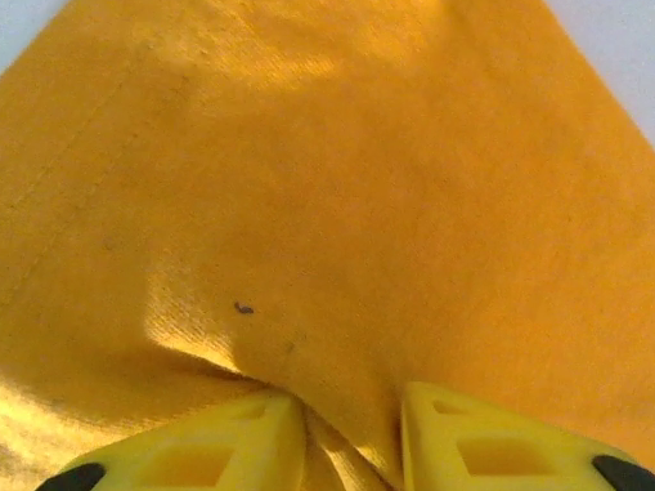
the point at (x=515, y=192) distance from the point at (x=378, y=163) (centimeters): 2.7
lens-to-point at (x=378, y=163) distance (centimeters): 8.9
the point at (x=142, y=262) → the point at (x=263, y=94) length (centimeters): 3.4
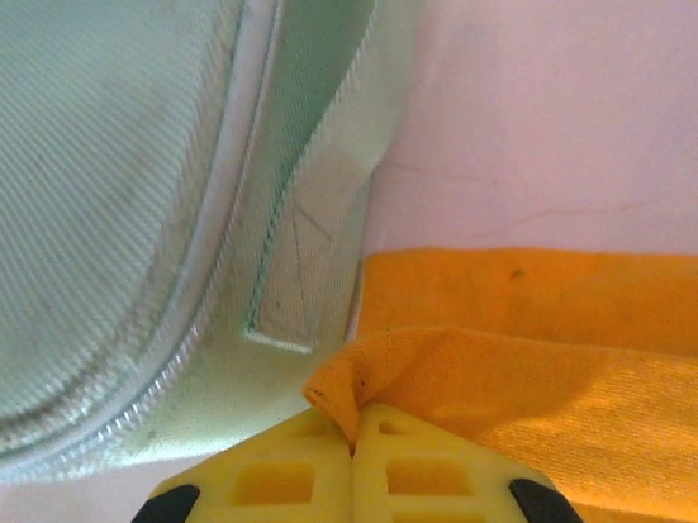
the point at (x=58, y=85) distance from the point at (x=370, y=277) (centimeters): 9.6
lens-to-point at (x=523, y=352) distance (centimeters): 12.4
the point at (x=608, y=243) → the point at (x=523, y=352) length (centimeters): 4.4
